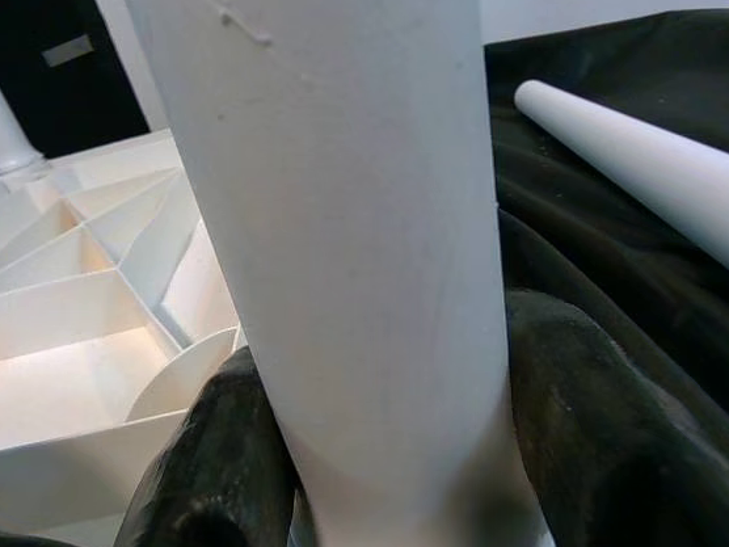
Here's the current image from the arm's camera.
Distance from camera to the point at [357, 151]: does it exceed 100 millimetres? Return JSON.
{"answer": false}

How far away from the viewer does the point at [235, 102] sit? Report lengths in millimeters. Return JSON.
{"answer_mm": 52}

Estimate depth: the point at [333, 425]. Report lengths in millimeters. Return JSON.
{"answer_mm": 64}

Quick one: depth of the point at [695, 5]? Report lengths in millimeters. Return JSON.
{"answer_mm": 568}

Please estimate how far the point at [695, 5] lies from the point at [708, 260]. Report lengths in millimeters. Return JSON.
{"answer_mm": 493}

Does the point at [467, 390] fall at a range of less than 100 millimetres from the camera? Return JSON.
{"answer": true}

Work out whether the point at [42, 302] or the point at [708, 260] is the more distant one. Return JSON.
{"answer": "point at [42, 302]"}

